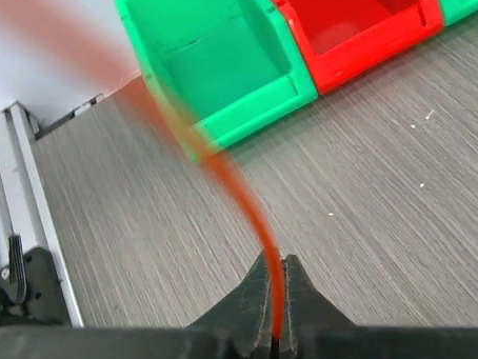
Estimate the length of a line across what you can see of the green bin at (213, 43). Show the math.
True span ≈ 11.8 cm
Edges: (148, 85), (281, 14)
Apparent span = √((281 − 148)² + (85 − 14)²) = 151 px
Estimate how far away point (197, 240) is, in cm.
34.3
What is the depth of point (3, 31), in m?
0.42
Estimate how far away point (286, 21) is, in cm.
31.9
